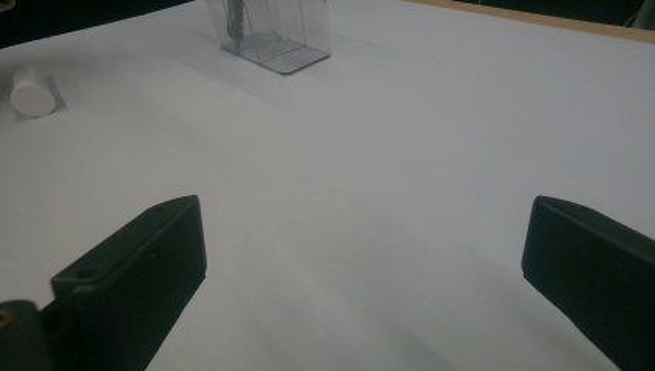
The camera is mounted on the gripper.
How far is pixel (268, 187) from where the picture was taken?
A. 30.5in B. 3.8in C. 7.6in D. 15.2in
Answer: C
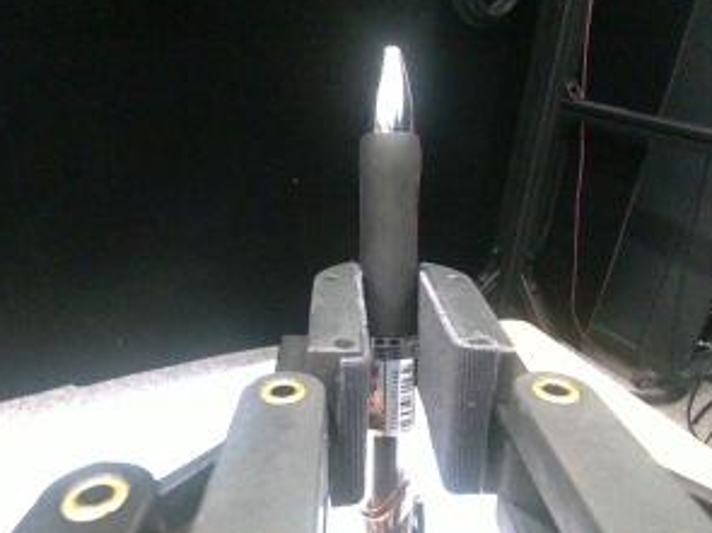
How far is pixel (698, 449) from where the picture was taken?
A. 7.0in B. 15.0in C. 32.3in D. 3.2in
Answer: B
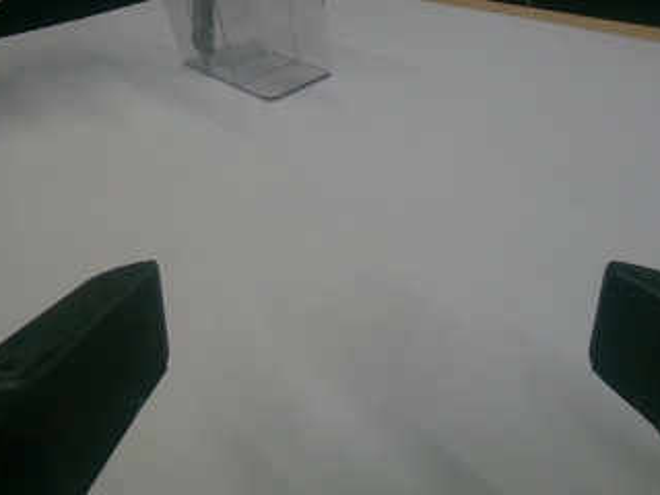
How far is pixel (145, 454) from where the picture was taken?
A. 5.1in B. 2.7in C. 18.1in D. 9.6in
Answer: A
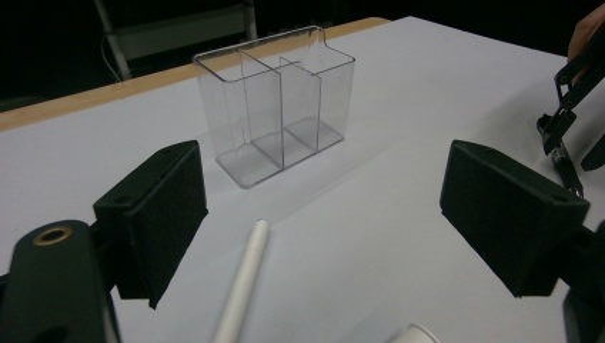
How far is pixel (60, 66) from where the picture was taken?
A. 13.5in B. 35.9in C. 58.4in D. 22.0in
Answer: C
